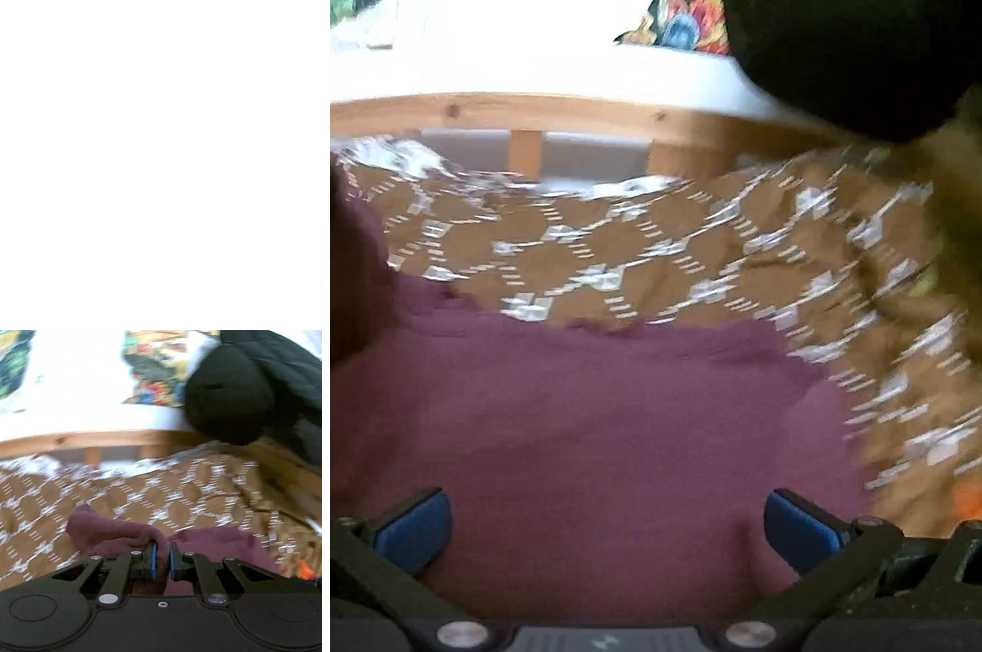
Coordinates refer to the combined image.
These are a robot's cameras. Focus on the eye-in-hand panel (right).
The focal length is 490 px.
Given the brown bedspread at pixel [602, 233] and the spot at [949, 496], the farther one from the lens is the brown bedspread at pixel [602, 233].
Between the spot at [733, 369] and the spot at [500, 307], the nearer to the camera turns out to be the spot at [733, 369].
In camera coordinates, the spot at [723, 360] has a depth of 0.293 meters.
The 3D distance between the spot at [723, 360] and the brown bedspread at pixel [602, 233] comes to 0.214 meters.
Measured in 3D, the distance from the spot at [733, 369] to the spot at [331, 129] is 0.665 meters.
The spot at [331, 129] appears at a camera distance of 0.563 meters.
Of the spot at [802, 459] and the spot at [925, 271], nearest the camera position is the spot at [802, 459].
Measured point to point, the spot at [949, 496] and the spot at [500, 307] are 0.334 meters apart.
